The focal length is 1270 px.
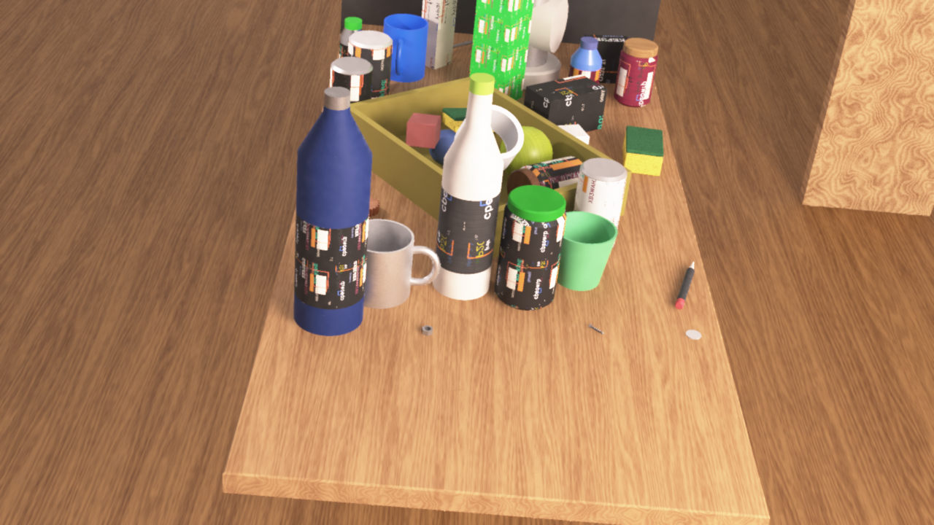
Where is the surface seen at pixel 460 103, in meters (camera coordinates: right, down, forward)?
(-0.012, -0.264, 2.113)

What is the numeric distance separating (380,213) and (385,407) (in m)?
0.452

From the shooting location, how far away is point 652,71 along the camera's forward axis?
2.221 metres

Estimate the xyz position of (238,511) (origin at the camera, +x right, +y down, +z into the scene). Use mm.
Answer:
(-420, 458, 2335)

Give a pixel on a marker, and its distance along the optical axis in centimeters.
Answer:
(685,287), 173.2 centimeters

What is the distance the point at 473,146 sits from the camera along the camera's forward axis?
1.574m

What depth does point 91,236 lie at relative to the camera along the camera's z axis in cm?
309.0

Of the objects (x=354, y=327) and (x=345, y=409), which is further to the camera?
(x=354, y=327)

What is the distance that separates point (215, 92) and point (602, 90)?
6.575ft

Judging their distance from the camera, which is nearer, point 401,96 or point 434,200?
point 434,200

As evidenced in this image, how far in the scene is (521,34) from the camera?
2.158m

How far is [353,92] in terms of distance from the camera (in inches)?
78.25

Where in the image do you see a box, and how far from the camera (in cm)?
[568,101], 208.5 cm

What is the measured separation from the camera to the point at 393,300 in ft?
5.387

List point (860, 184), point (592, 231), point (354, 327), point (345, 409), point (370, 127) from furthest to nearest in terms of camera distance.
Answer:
point (860, 184) > point (370, 127) > point (592, 231) > point (354, 327) > point (345, 409)

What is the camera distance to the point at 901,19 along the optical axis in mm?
3273

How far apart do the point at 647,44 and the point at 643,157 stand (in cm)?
29.6

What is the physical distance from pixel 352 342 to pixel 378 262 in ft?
0.353

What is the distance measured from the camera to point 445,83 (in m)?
2.082
